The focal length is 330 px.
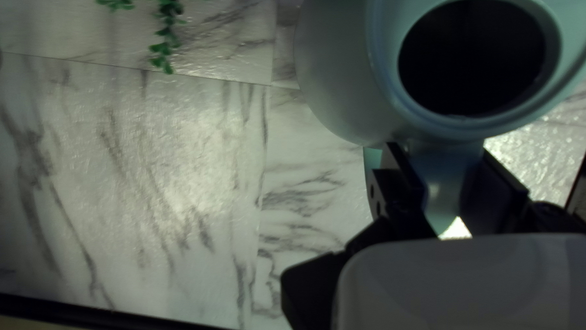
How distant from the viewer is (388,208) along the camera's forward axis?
0.112m

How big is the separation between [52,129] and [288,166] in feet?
0.846

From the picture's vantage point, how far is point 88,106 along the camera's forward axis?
13.50 inches

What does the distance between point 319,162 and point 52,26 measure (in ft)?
0.966

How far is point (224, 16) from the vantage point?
30.5 centimetres

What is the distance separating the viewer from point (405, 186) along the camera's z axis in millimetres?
119

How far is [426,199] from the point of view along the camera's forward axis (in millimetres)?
120

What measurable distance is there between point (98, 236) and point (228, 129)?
0.210 metres

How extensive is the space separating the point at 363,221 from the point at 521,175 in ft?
0.530

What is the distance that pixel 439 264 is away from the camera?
0.071 meters

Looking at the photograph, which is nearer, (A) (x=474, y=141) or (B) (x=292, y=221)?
(A) (x=474, y=141)

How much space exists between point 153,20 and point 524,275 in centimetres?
34.6

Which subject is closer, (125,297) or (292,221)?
(292,221)

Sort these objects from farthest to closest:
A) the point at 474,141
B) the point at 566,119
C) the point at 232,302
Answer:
the point at 232,302 → the point at 566,119 → the point at 474,141

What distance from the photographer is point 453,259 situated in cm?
7.2

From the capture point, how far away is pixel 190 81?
1.071 feet

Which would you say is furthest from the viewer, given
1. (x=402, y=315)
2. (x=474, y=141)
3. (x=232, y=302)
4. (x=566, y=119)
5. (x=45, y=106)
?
(x=232, y=302)

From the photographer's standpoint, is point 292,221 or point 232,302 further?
point 232,302

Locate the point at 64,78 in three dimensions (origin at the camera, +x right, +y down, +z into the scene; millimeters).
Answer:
(-235, -96, 336)

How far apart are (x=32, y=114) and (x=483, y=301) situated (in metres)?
0.436

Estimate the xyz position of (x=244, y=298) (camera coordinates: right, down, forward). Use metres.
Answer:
(-0.060, 0.154, 0.401)

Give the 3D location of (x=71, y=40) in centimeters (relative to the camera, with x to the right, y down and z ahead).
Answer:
(-21.9, -13.0, 32.3)

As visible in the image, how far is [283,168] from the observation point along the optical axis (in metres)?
0.346
